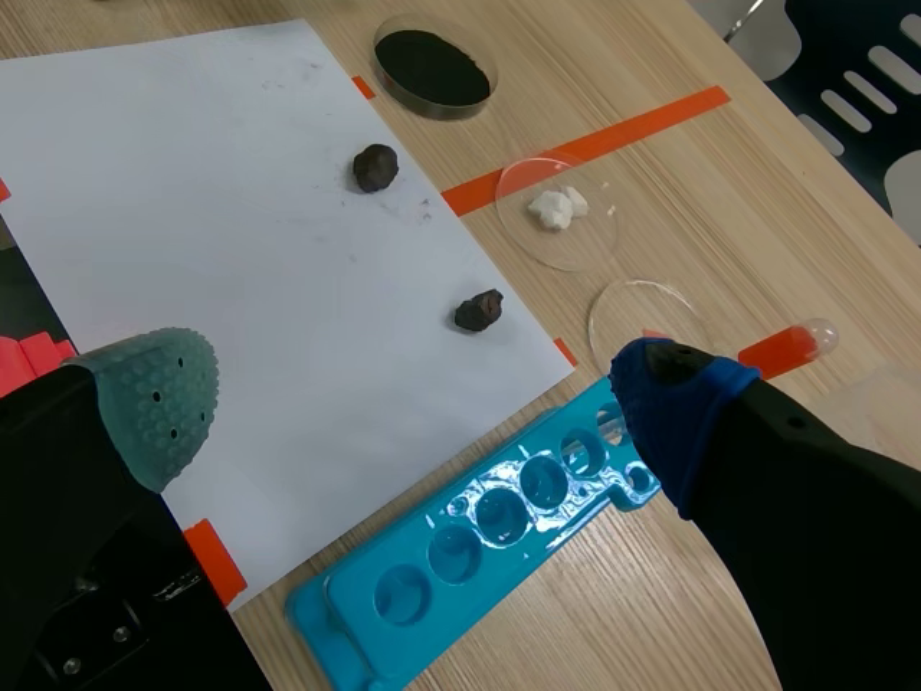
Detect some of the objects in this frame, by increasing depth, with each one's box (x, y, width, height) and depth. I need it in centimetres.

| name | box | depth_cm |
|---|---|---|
| blue test tube rack | [286, 380, 373, 311] | 20.8 |
| dark brown rock | [453, 289, 51, 44] | 30.9 |
| white paper sheet | [0, 22, 571, 584] | 31.1 |
| dark brown rock | [353, 144, 46, 49] | 32.7 |
| white cotton piece | [528, 190, 45, 40] | 36.4 |
| clear petri dish | [589, 279, 125, 95] | 36.5 |
| white cotton piece | [563, 186, 26, 31] | 37.6 |
| clear petri dish | [495, 153, 125, 119] | 38.0 |
| clear petri dish | [373, 13, 125, 106] | 39.0 |
| black powder | [376, 30, 115, 77] | 39.6 |
| clear petri dish | [809, 364, 112, 107] | 40.3 |
| black plastic chair | [767, 0, 154, 214] | 88.6 |

